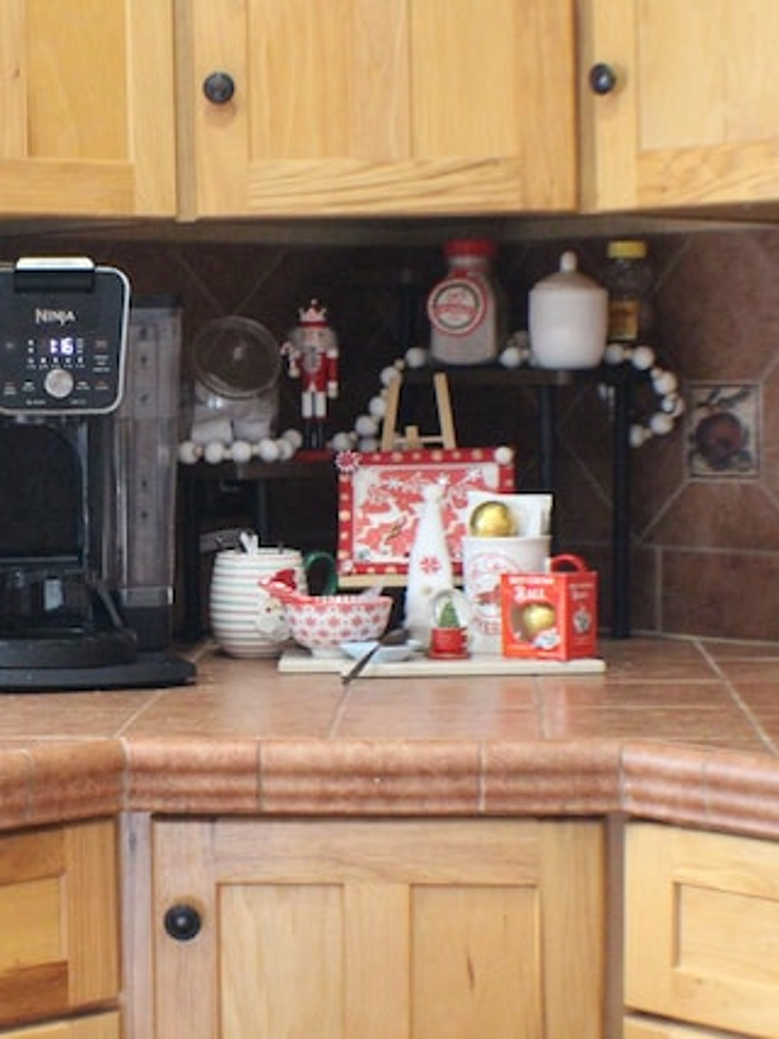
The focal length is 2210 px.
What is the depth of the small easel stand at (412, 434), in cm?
258.1
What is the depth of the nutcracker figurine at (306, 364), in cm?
262.9
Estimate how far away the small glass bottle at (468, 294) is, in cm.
259.6
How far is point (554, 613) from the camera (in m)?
2.322
